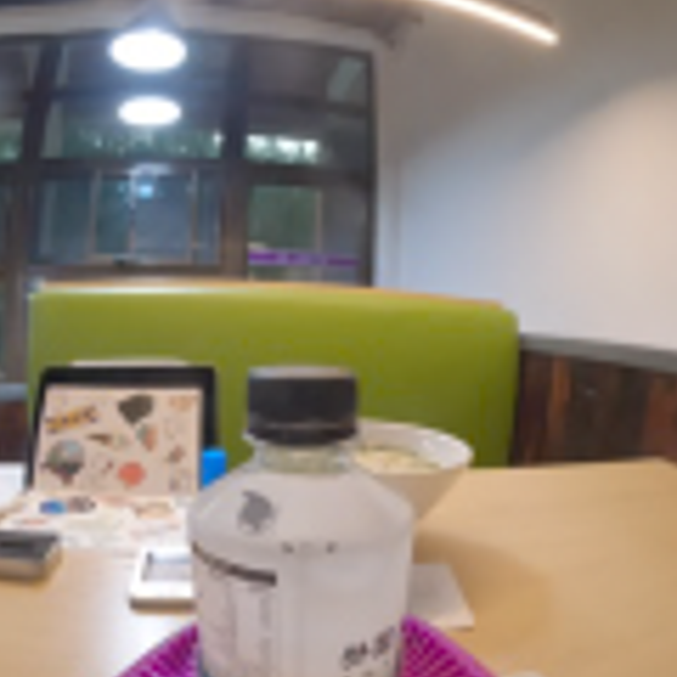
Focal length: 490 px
Query: The menu card at column 121, row 442 is how far from the camera? Report lengths in inches.
Result: Roughly 21.6 inches
Query: Could you estimate how far the spot at column 31, row 358 is from the camera? Report lengths in inches.
Result: Roughly 41.3 inches
Query: how far is the menu card at column 121, row 442 from the wooden table at column 651, row 561 in real life
Report lengths in inches.
Result: Roughly 24.7 inches
Query: ok so the green bench seat at column 397, row 358 and the spot at column 262, row 25, which one is further away from the camera in this shot
Result: The spot at column 262, row 25
Query: Which object lies further away from the lens, the wooden table at column 651, row 561 or the spot at column 645, row 369?
Result: The spot at column 645, row 369
Query: Am I right that the spot at column 183, row 183 is closer to the camera than the spot at column 87, row 442, or not? Write 1 for yes and 0 for no.
Result: 0
Query: Taking 300 inches as the threshold, is the spot at column 104, row 267 beyond it from the camera? Write 1 for yes and 0 for no.
Result: 0
